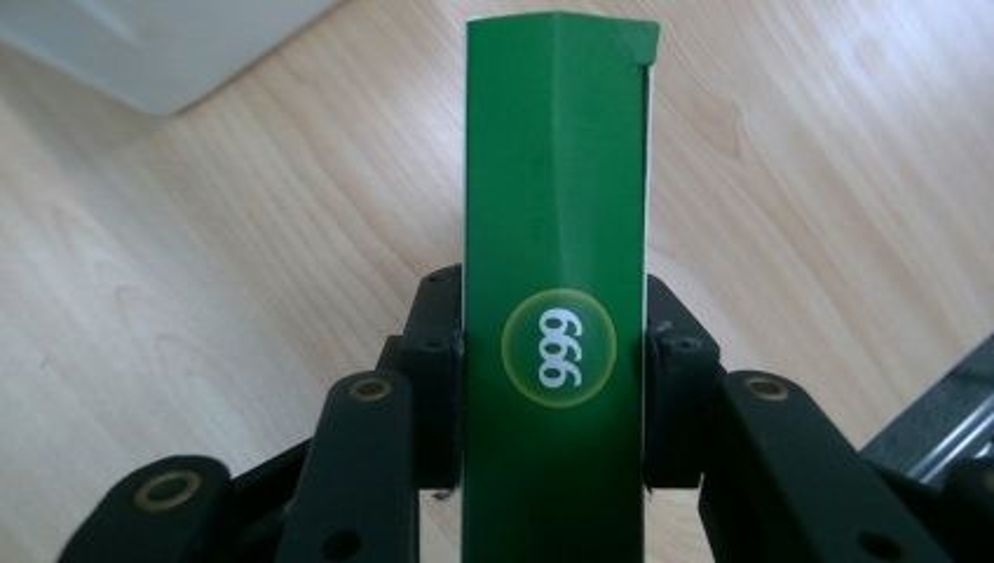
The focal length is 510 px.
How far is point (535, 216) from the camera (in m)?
0.082
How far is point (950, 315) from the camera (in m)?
0.281
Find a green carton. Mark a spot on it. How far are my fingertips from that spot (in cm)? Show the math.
Where the fingertips would meet: at (536, 310), depth ≈ 11.2 cm
Green carton: at (556, 292), depth ≈ 8.1 cm
Ahead = object depth - fingertip depth = 8.1 - 11.2 = -3.1 cm
Right of the fingertips ≈ 0.1 cm
Down from the fingertips ≈ -0.5 cm
Distance = sqrt(ahead^2 + right^2 + down^2) = sqrt((-3.1)^2 + 0.1^2 + (-0.5)^2) = 3.1 cm
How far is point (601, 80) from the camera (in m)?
0.083
